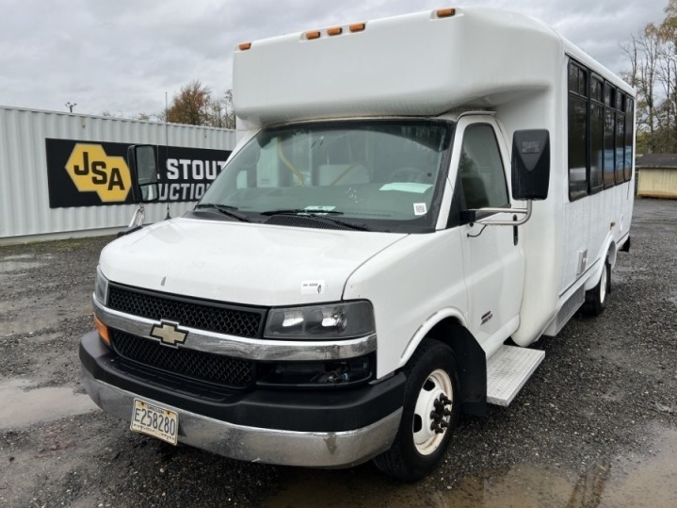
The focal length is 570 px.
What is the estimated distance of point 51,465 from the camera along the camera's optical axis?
363cm

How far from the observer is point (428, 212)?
10.7 feet

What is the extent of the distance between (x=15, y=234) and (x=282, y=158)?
11.1 m

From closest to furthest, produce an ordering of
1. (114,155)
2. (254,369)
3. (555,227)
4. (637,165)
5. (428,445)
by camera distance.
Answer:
(254,369) → (428,445) → (555,227) → (114,155) → (637,165)

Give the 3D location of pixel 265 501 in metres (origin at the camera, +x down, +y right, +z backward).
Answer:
(1.38, -0.40, -3.20)

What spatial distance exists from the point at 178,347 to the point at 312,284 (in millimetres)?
796

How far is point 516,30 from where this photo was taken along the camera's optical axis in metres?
3.79

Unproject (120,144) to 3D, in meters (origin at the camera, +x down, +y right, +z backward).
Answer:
(-2.80, -5.57, -14.67)

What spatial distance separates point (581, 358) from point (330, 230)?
341cm

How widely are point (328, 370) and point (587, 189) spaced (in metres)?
3.73

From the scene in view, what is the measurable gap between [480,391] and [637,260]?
8.81 meters

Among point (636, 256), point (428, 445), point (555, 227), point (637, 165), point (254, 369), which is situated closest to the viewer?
point (254, 369)

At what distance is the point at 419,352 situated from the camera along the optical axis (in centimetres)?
307

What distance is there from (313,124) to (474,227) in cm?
140

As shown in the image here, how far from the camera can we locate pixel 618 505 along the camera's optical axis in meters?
3.13

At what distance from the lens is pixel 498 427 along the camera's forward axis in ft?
13.2

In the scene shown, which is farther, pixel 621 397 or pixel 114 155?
pixel 114 155

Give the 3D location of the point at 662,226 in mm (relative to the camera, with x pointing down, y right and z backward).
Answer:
(-850, 10073, -17420)

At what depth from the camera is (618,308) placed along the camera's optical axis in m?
7.26

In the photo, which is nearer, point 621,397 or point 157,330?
point 157,330

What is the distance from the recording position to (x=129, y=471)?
3.52m

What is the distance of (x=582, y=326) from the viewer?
255 inches

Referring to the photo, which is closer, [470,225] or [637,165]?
[470,225]
